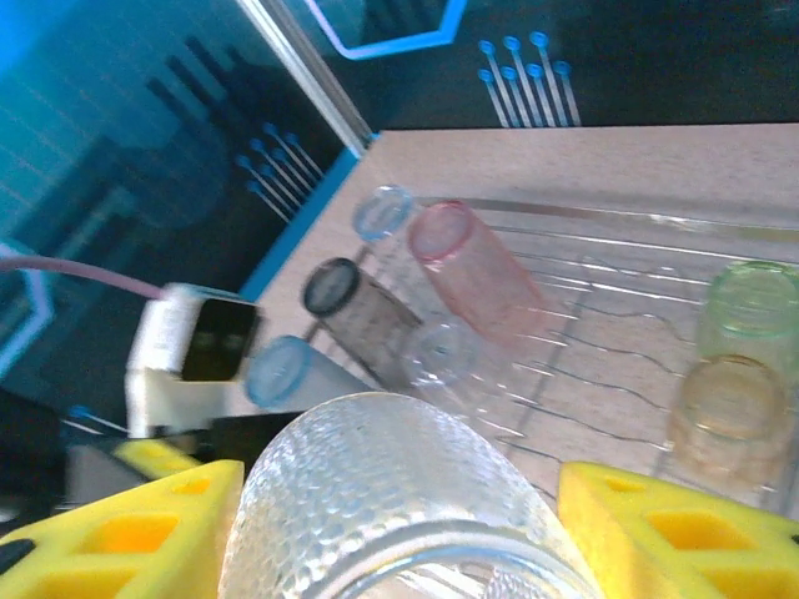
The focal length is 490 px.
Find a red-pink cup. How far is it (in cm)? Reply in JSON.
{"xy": [473, 267], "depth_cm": 38.3}
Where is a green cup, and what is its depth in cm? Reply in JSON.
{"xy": [752, 306], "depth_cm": 30.4}
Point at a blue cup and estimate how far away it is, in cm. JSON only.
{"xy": [289, 370], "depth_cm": 39.9}
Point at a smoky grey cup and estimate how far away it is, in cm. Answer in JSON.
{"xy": [347, 303], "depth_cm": 41.7}
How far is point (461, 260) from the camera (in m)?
0.378
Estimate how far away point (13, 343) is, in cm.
62.4
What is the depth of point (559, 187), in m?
0.587
